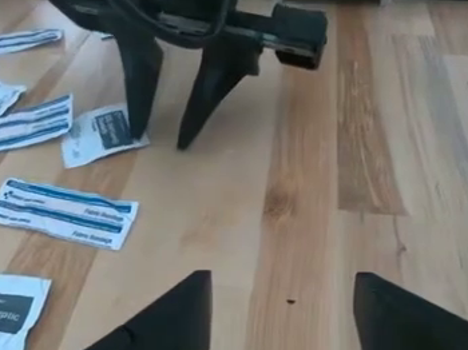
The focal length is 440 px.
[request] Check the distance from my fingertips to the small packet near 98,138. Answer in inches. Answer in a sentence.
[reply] Distance is 9.1 inches.
